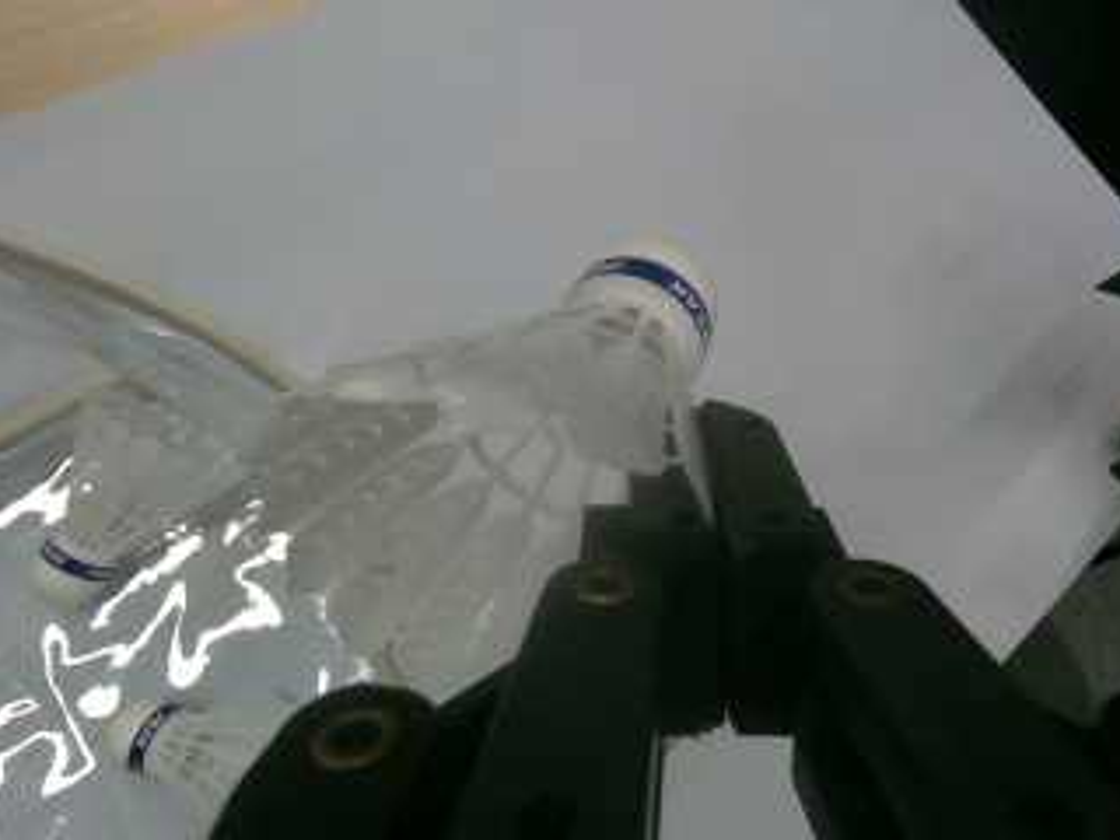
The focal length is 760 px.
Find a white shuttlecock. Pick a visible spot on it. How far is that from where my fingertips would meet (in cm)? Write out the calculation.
Where the fingertips would meet: at (684, 470), depth ≈ 11.4 cm
White shuttlecock: at (152, 463), depth ≈ 27.4 cm
Forward = object depth - fingertip depth = 27.4 - 11.4 = 16.0 cm
Right of the fingertips ≈ -18.0 cm
Down from the fingertips ≈ 0.8 cm
Straight-line distance = √(forward² + right² + down²) = √(16.0² + (-18.0)² + 0.8²) = 24.1 cm
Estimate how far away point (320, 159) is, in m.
0.37
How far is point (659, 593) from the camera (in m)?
0.07
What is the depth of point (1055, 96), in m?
0.54
